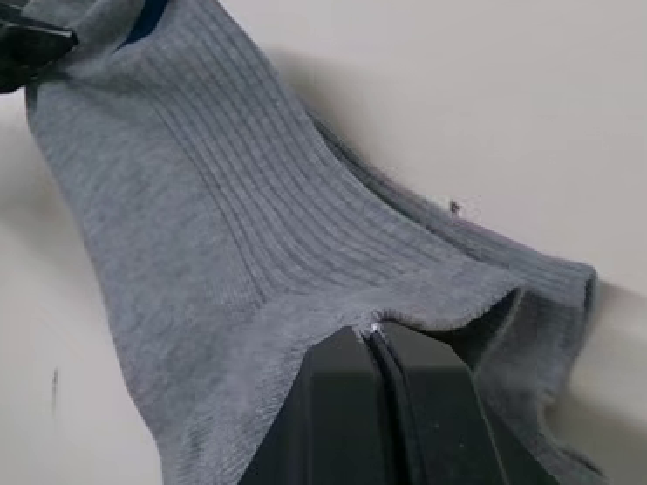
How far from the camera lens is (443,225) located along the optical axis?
0.18 metres

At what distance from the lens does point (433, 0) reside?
231mm

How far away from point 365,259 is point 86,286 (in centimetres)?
13.5

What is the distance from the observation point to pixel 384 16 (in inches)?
9.40

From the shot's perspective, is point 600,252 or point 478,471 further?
point 600,252

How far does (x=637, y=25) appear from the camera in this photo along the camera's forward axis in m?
0.19

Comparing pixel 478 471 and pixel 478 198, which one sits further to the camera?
pixel 478 198

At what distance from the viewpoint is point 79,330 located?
0.25 metres

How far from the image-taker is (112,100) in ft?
0.73

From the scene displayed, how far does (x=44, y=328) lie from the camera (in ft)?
0.84

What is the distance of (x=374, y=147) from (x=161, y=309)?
0.270 ft

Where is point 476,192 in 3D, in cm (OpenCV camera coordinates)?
(4.2, -1.3, 18.8)

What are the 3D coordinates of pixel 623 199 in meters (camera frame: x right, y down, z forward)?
(0.073, -0.010, 0.167)

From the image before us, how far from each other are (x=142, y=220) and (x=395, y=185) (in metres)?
0.08

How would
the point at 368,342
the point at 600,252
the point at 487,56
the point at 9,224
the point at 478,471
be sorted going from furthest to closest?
the point at 9,224, the point at 487,56, the point at 600,252, the point at 368,342, the point at 478,471

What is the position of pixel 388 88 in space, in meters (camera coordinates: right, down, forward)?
(0.020, -0.049, 0.223)

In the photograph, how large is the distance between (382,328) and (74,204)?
0.15m

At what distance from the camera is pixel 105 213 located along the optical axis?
21.0 centimetres

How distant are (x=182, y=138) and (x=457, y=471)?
166mm

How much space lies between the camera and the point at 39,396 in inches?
9.49

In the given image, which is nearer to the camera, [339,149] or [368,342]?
[368,342]

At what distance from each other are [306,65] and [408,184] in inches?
2.90

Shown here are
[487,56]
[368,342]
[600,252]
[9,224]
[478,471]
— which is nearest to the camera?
[478,471]
